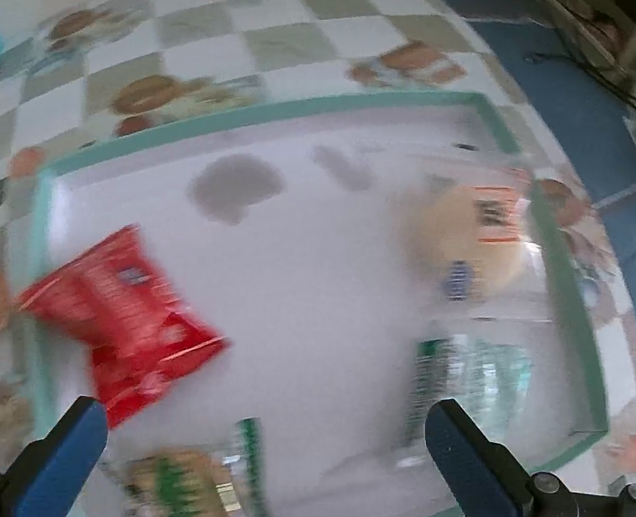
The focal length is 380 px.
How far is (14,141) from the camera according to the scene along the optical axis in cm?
22.3

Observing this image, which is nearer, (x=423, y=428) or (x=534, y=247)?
(x=423, y=428)

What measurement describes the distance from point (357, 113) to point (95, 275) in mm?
178

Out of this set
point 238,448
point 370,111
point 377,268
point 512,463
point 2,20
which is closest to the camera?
point 512,463

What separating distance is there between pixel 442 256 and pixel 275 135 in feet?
0.402

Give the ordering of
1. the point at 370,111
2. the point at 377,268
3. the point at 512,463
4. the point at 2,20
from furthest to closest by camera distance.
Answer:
the point at 2,20 > the point at 370,111 > the point at 377,268 > the point at 512,463

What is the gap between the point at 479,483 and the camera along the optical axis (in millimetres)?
72

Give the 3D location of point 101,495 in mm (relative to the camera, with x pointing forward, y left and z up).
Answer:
(147, 108, -122)

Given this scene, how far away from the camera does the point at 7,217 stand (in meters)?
0.199

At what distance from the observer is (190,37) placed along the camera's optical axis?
0.271 m

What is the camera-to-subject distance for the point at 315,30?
0.282 meters

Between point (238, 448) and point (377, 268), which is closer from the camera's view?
point (238, 448)

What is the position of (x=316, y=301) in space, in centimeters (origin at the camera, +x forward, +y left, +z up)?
(19.7, 0.1, -2.2)

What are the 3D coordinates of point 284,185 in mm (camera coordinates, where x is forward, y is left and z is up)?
(220, 19, 42)

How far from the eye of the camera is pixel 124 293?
0.151 m

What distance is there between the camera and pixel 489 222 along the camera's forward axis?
0.170 meters

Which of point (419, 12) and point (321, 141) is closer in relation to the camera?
point (321, 141)

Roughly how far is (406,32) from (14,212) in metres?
0.344

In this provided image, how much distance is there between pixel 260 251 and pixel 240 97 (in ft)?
0.387

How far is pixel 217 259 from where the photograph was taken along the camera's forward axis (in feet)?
0.656

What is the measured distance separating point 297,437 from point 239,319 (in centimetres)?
6.6

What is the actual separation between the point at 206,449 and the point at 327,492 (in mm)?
63

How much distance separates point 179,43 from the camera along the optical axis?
26.8cm
